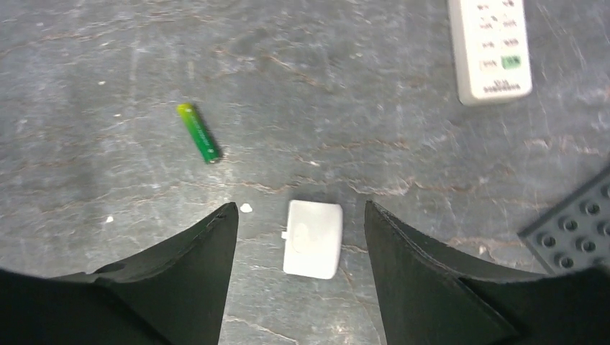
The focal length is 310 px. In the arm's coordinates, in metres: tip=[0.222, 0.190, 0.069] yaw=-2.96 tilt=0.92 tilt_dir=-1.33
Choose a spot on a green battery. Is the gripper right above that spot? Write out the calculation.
Green battery: at (191, 118)
Spot straight below the gripper: (307, 202)
Error right in the picture ≈ -0.077 m
Error up in the picture ≈ 0.056 m
Picture right, in the arm's axes = (cos(yaw), sin(yaw)) = (cos(-2.96), sin(-2.96)) = (-0.984, -0.181)
Picture up, in the arm's axes = (-sin(yaw), cos(yaw)) = (0.181, -0.984)
Move = error right × picture right + error up × picture up = -0.077 × (-0.984, -0.181) + 0.056 × (0.181, -0.984) = (0.086, -0.041) m
Target = tip + move = (0.222, 0.190) + (0.086, -0.041) = (0.308, 0.149) m
Distance to move = √(0.086² + (-0.041)²) = 0.095 m
Lined up (within 0.02 m)? 0.095 ≥ 0.02, so no
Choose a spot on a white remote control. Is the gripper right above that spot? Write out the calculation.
White remote control: at (488, 21)
Spot straight below the gripper: (307, 202)
Error right in the picture ≈ 0.110 m
Error up in the picture ≈ 0.110 m
Picture right, in the arm's axes = (cos(yaw), sin(yaw)) = (cos(-2.96), sin(-2.96)) = (-0.984, -0.181)
Picture up, in the arm's axes = (-sin(yaw), cos(yaw)) = (0.181, -0.984)
Move = error right × picture right + error up × picture up = 0.110 × (-0.984, -0.181) + 0.110 × (0.181, -0.984) = (-0.088, -0.128) m
Target = tip + move = (0.222, 0.190) + (-0.088, -0.128) = (0.134, 0.062) m
Distance to move = √((-0.088)² + (-0.128)²) = 0.155 m
Lined up (within 0.02 m)? 0.155 ≥ 0.02, so no
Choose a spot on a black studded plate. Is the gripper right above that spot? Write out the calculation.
Black studded plate: at (566, 237)
Spot straight below the gripper: (307, 202)
Error right in the picture ≈ 0.162 m
Error up in the picture ≈ -0.022 m
Picture right, in the arm's axes = (cos(yaw), sin(yaw)) = (cos(-2.96), sin(-2.96)) = (-0.984, -0.181)
Picture up, in the arm's axes = (-sin(yaw), cos(yaw)) = (0.181, -0.984)
Move = error right × picture right + error up × picture up = 0.162 × (-0.984, -0.181) + (-0.022) × (0.181, -0.984) = (-0.163, -0.008) m
Target = tip + move = (0.222, 0.190) + (-0.163, -0.008) = (0.059, 0.182) m
Distance to move = √((-0.163)² + (-0.008)²) = 0.163 m
Lined up (within 0.02 m)? 0.163 ≥ 0.02, so no
